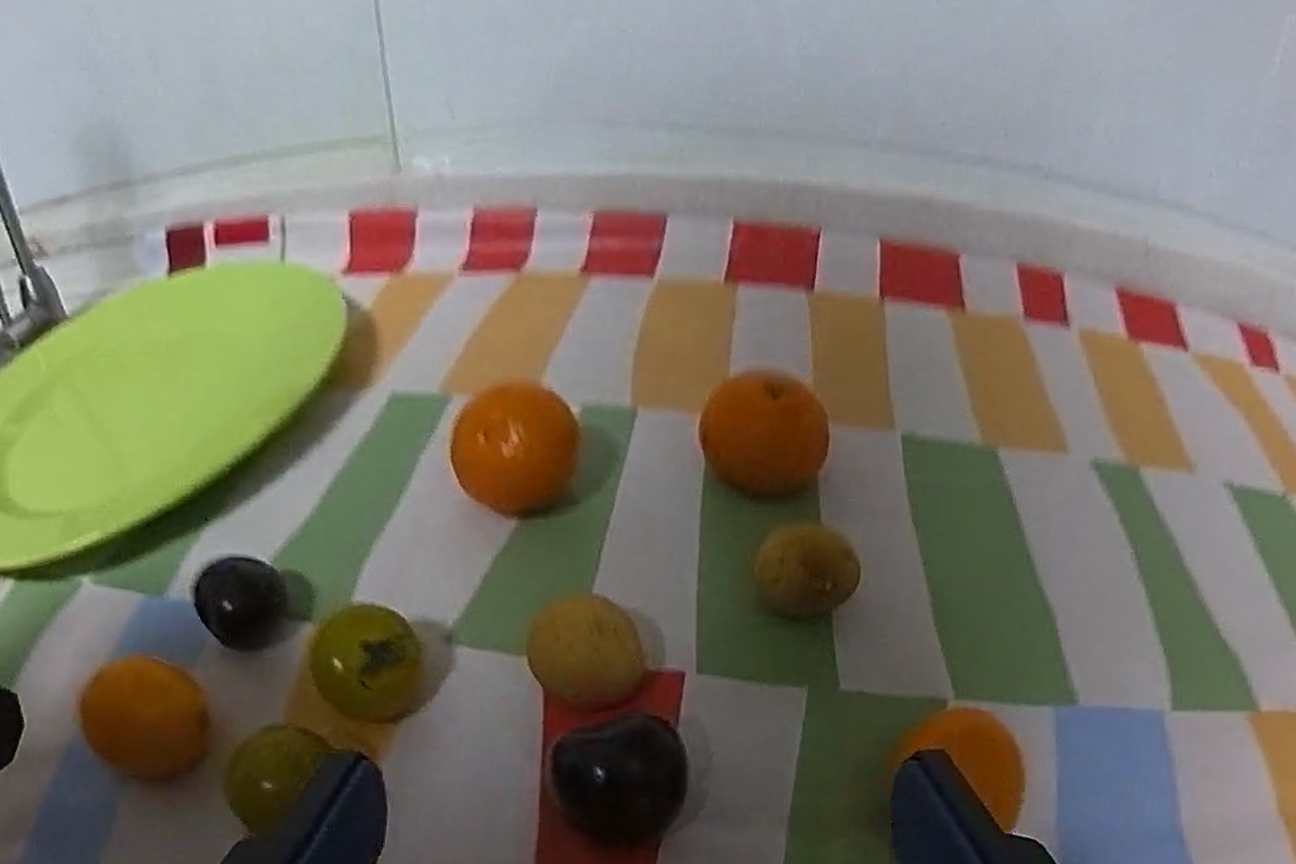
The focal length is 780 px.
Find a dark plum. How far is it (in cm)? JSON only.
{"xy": [621, 777], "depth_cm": 15.5}
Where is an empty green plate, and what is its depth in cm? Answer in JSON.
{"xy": [133, 419], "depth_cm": 28.5}
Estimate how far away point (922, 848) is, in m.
0.097
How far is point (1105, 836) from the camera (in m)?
0.158
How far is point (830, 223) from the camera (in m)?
0.361
